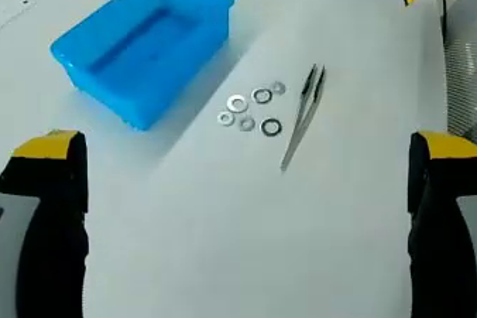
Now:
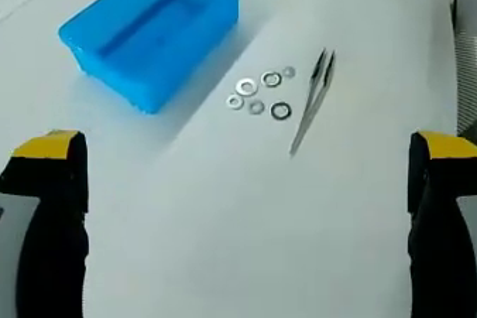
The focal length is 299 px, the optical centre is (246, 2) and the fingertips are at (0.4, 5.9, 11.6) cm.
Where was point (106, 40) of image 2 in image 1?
[98, 56]
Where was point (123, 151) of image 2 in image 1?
[116, 167]
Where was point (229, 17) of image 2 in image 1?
[220, 34]
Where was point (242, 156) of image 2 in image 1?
[233, 171]
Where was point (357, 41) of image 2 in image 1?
[346, 58]
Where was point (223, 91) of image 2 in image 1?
[214, 107]
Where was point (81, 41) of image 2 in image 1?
[72, 57]
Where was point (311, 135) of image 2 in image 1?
[301, 151]
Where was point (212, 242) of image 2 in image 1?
[205, 251]
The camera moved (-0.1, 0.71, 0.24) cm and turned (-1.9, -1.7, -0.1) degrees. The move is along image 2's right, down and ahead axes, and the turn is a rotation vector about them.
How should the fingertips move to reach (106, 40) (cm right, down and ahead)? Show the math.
Match in image 1: (98, 56)
Lens distortion: too large to triangulate
Estimated depth: about 30.1 cm
Right of the camera: about -15.3 cm
Down from the camera: about 4.1 cm
Offset = (right, down, depth) - fingertips = (-15.3, 4.1, 30.1) - (0.4, 5.9, 11.6) = (-15.7, -1.8, 18.5) cm
If I closed now, would that point be between the fingertips? no
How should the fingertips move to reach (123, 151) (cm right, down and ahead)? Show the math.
Match in image 1: (116, 167)
Lens distortion: too large to triangulate
Estimated depth: about 20.5 cm
Right of the camera: about -9.9 cm
Down from the camera: about 12.1 cm
Offset = (right, down, depth) - fingertips = (-9.9, 12.1, 20.5) - (0.4, 5.9, 11.6) = (-10.3, 6.2, 8.9) cm
If I closed now, would that point be between the fingertips? no
